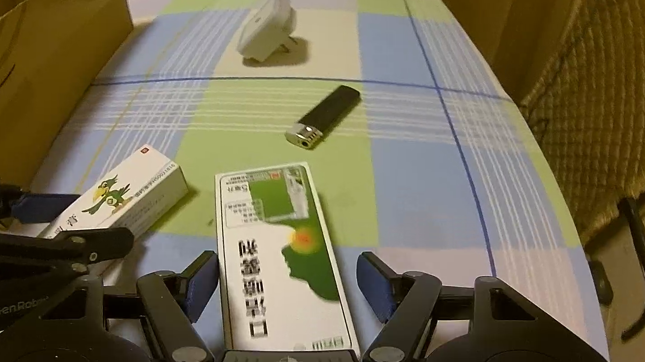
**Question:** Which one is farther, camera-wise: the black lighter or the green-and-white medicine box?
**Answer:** black lighter

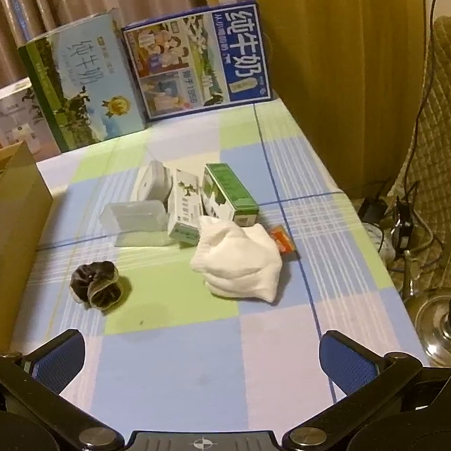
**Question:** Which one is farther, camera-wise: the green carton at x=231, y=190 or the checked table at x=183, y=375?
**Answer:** green carton

